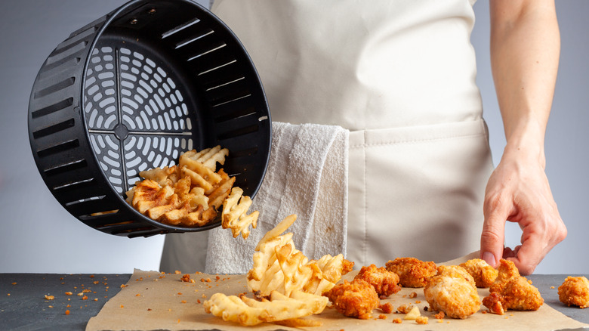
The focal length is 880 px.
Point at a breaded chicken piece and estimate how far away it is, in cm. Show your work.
Pixel: (452, 295)
Endpoints: (427, 283), (479, 307)
Apparent span = sqrt((479 - 427)^2 + (307 - 283)^2) = 57 px
Actual span: about 5.5 cm
Depth = focal length * actual span / apparent span = 880 * 5.5 / 57 = 84.9 cm
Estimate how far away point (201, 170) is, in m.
0.959
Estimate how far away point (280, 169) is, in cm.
110.4
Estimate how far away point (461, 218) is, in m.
1.116
